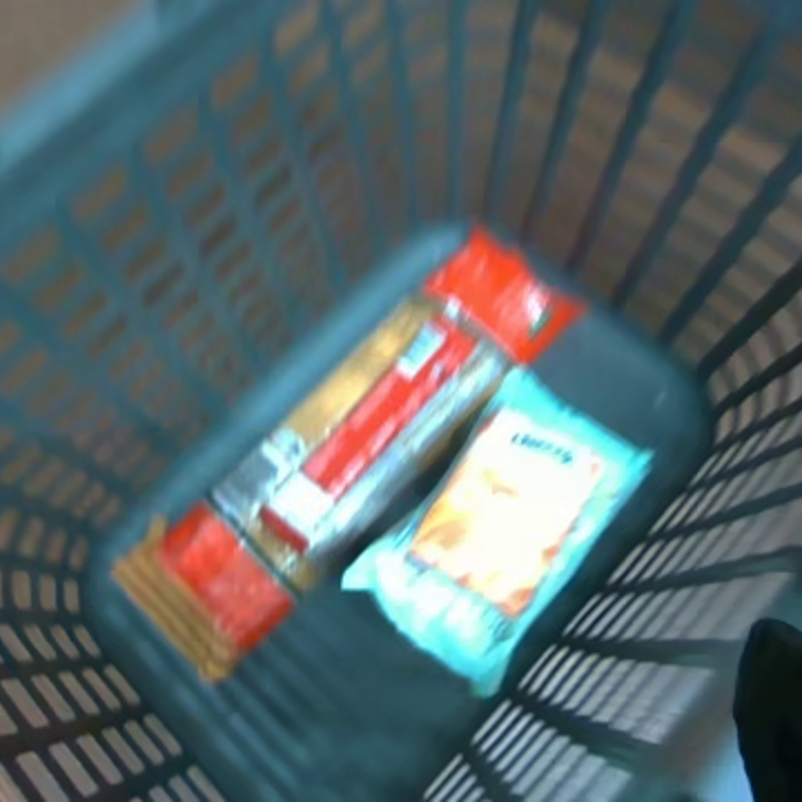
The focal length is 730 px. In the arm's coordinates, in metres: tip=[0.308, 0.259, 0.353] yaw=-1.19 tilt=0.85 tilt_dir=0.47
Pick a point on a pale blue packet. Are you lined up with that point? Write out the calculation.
Pale blue packet: pixel (466, 569)
Going straight down, the gripper lands at: (395, 688)
Error right in the image ≈ 0.033 m
Error up in the image ≈ 0.044 m
Image right, in the arm's axes = (cos(yaw), sin(yaw)) = (cos(-1.19), sin(-1.19)) = (0.372, -0.928)
Image up, in the arm's axes = (-sin(yaw), cos(yaw)) = (0.928, 0.372)
Move = error right * image right + error up * image up = 0.033 * (0.372, -0.928) + 0.044 * (0.928, 0.372) = (0.053, -0.014) m
Goal = tip + move = (0.308, 0.259) + (0.053, -0.014) = (0.361, 0.245) m
Length of the move = sqrt(0.053^2 + (-0.014)^2) = 0.055 m
Lined up (within 0.02 m)? 0.055 >= 0.02, so no
